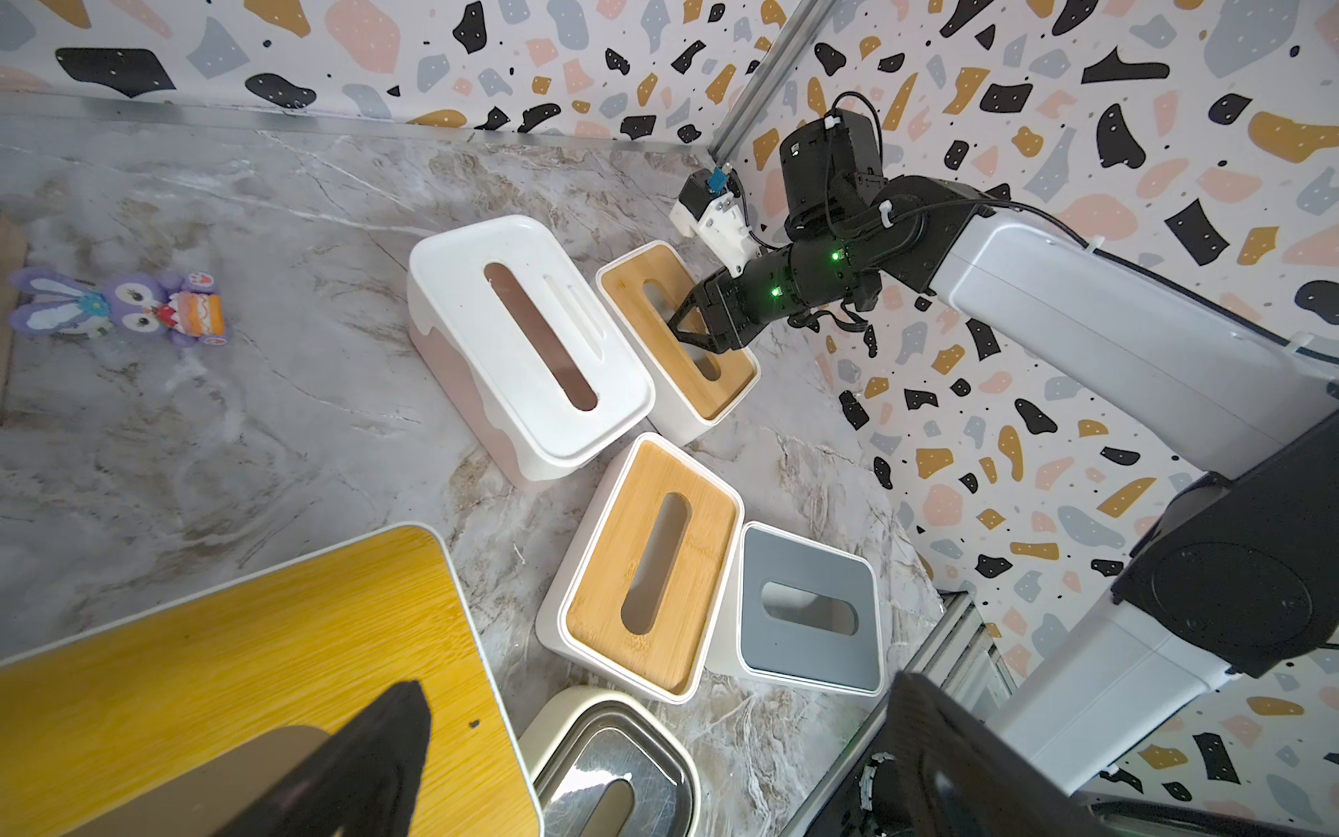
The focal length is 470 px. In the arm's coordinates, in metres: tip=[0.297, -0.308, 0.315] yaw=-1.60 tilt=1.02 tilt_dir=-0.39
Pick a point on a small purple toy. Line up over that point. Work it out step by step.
Small purple toy: pixel (174, 306)
Where the gripper would land: (448, 690)
Gap right in the picture ≈ -0.209 m
Gap up in the picture ≈ 0.211 m
Picture right, in the arm's axes = (cos(yaw), sin(yaw)) = (cos(-1.60), sin(-1.60)) = (-0.029, -1.000)
Picture up, in the arm's axes = (-sin(yaw), cos(yaw)) = (1.000, -0.029)
Move = gap right * picture right + gap up * picture up = -0.209 * (-0.029, -1.000) + 0.211 * (1.000, -0.029) = (0.217, 0.203) m
Target = tip + move = (0.297, -0.308) + (0.217, 0.203) = (0.514, -0.105) m
Length of the move = sqrt(0.217^2 + 0.203^2) = 0.297 m
Lined up to begin with (within 0.02 m)? 0.297 >= 0.02, so no
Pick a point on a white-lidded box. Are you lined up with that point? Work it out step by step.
White-lidded box: pixel (537, 367)
Where the gripper would land: (448, 690)
Gap right in the picture ≈ 0.012 m
Gap up in the picture ≈ 0.202 m
Picture right, in the arm's axes = (cos(yaw), sin(yaw)) = (cos(-1.60), sin(-1.60)) = (-0.029, -1.000)
Picture up, in the arm's axes = (-sin(yaw), cos(yaw)) = (1.000, -0.029)
Move = gap right * picture right + gap up * picture up = 0.012 * (-0.029, -1.000) + 0.202 * (1.000, -0.029) = (0.202, -0.018) m
Target = tip + move = (0.297, -0.308) + (0.202, -0.018) = (0.499, -0.326) m
Length of the move = sqrt(0.202^2 + (-0.018)^2) = 0.203 m
Lined up (within 0.02 m)? 0.203 >= 0.02, so no
